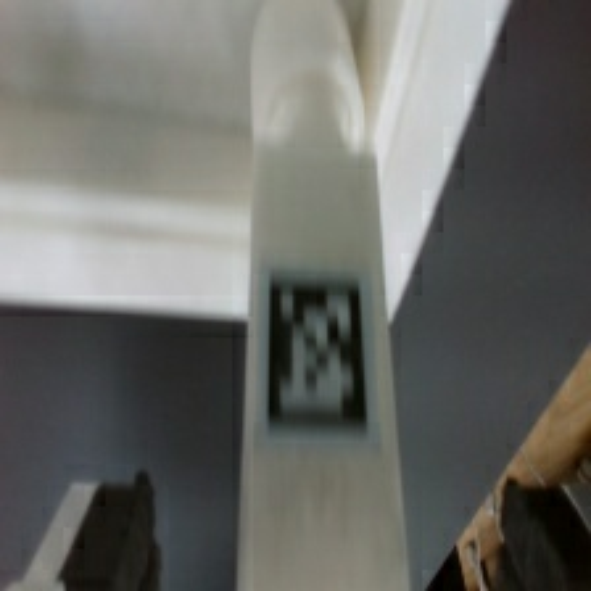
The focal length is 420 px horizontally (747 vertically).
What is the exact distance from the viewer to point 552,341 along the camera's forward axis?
0.235 m

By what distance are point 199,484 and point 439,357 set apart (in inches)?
5.90

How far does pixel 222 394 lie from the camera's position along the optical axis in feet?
0.725

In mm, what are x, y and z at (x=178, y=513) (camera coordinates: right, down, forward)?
(-79, 82, 272)

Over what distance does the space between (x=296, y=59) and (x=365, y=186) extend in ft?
0.101

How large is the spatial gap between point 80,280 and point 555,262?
209mm

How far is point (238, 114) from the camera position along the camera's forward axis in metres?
0.145

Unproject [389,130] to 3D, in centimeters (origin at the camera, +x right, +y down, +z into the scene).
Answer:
(2.7, -2.7, 12.4)

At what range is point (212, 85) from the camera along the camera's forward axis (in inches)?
5.48

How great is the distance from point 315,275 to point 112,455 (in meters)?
0.186

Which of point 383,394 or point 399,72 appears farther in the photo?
point 399,72

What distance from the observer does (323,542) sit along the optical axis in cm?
7.8

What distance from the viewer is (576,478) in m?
2.154

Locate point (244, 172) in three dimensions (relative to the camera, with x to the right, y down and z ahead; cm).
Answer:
(-1.9, -2.2, 14.1)

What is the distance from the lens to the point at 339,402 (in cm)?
8.5

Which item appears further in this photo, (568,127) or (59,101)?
(568,127)

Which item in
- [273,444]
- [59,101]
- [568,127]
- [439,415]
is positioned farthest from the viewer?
[439,415]

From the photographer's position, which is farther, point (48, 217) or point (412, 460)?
point (412, 460)

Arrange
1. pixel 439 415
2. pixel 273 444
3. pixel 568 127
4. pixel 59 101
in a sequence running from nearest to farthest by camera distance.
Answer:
1. pixel 273 444
2. pixel 59 101
3. pixel 568 127
4. pixel 439 415

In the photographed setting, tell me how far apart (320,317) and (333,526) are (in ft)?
0.080

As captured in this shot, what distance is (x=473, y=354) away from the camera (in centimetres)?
23.2

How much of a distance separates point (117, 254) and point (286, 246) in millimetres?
66

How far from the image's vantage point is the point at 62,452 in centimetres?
22.7
